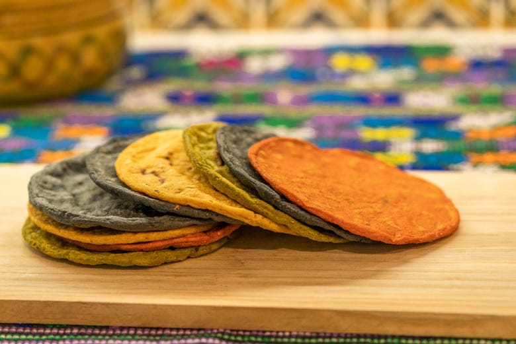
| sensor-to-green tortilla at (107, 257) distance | 733 millimeters. |
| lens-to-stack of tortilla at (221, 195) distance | 743 millimeters. |
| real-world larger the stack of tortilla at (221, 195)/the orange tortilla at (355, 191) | The stack of tortilla. |
